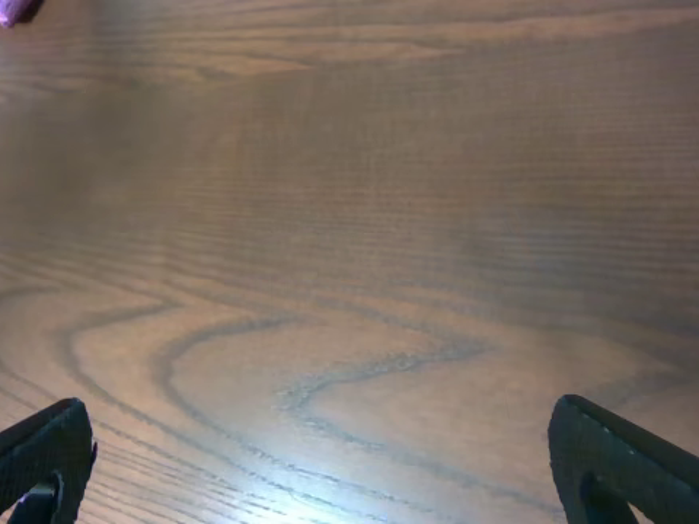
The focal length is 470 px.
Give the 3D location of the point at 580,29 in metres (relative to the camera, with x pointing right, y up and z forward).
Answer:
(0.130, 0.132, 0.275)

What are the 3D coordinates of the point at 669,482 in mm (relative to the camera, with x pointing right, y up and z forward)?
(42, -29, 66)

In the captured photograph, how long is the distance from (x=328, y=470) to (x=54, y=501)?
0.599 feet

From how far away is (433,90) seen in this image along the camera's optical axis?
0.294 metres

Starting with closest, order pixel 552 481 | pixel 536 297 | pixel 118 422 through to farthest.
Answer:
1. pixel 552 481
2. pixel 536 297
3. pixel 118 422

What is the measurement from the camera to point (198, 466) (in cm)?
27.0

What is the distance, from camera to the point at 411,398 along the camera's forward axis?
0.245 m

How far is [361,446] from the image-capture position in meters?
0.245

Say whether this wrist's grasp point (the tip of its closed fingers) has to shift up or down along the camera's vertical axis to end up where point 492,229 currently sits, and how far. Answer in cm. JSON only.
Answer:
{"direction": "up", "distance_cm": 5.2}

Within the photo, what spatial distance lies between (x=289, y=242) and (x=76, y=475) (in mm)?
215

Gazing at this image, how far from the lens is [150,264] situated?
12.78 inches

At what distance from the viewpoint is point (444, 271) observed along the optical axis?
259 mm

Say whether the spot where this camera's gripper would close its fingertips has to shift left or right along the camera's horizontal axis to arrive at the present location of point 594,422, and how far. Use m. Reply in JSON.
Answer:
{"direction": "right", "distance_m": 0.048}

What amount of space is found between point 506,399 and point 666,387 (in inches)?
2.58

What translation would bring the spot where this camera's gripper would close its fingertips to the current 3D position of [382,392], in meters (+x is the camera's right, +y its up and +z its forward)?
(0.024, -0.034, 0.156)

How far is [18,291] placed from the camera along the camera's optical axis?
0.359 meters

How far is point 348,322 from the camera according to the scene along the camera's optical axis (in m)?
0.267

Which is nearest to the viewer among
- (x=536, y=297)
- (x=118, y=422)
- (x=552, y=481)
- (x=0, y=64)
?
(x=552, y=481)

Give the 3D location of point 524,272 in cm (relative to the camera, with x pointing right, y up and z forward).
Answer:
(8.8, -0.5, 24.6)

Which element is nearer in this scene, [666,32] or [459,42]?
[666,32]

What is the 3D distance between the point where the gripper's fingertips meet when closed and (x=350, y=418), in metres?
0.164

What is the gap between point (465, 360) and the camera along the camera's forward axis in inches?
9.54

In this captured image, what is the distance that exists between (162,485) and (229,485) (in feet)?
0.152

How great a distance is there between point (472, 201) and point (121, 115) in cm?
29.7

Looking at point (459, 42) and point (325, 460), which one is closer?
point (325, 460)

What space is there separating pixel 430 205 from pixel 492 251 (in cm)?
4.3

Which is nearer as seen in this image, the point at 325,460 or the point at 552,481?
the point at 552,481
